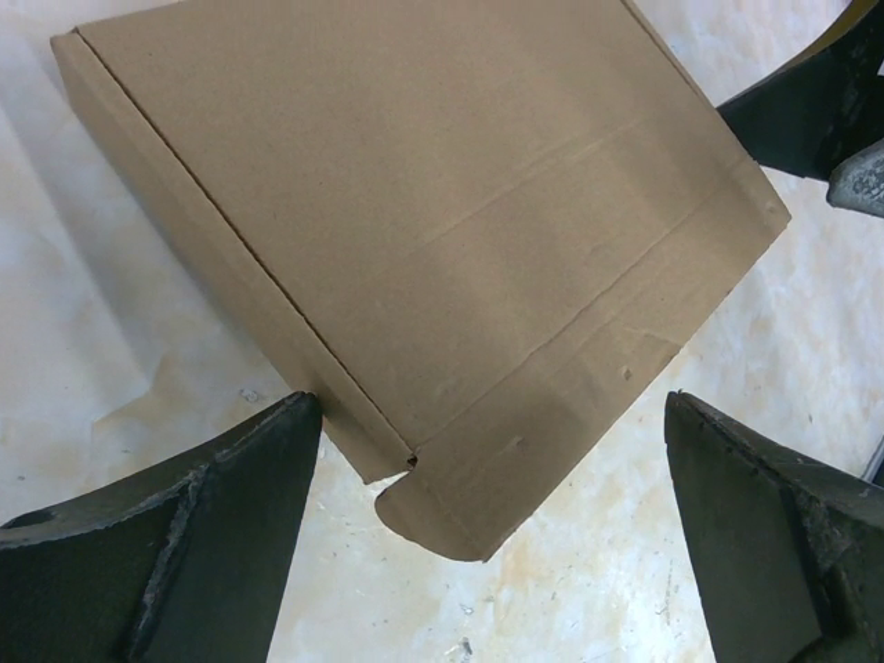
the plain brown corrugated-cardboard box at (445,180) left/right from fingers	1.3cm left.
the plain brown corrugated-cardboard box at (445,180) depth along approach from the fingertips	6.1cm.
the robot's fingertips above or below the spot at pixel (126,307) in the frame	Below.
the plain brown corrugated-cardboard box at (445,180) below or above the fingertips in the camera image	Above.
